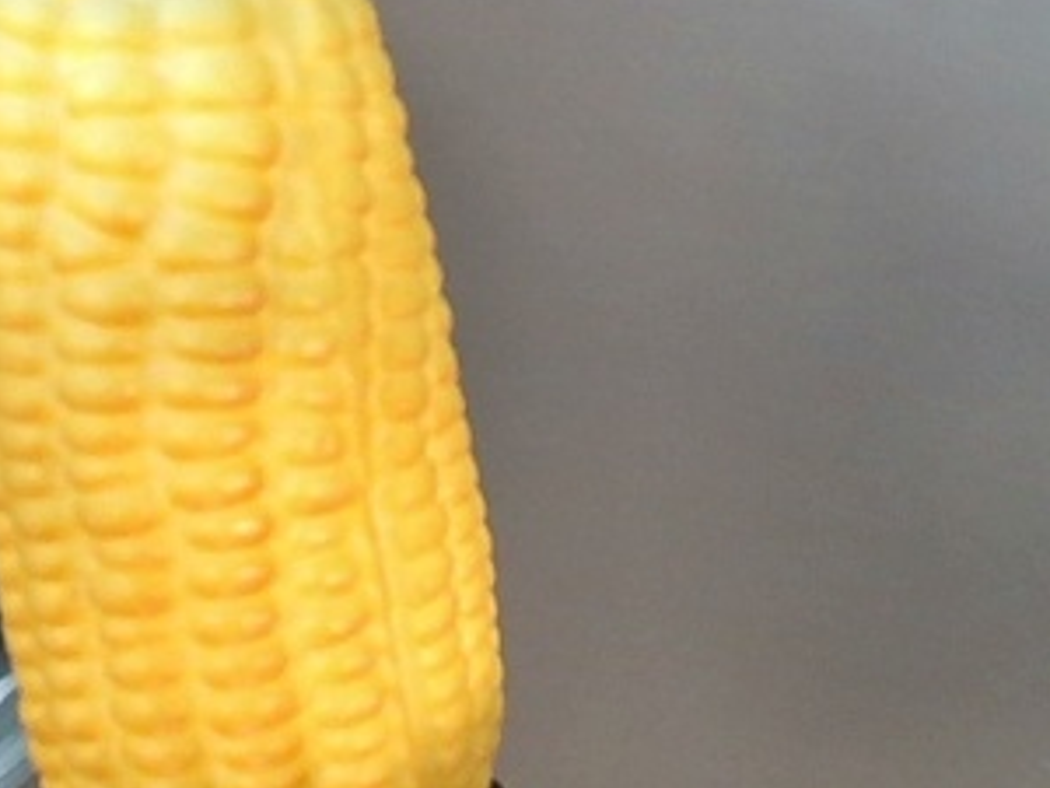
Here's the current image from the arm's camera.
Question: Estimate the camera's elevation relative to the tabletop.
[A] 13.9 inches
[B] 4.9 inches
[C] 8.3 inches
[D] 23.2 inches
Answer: A

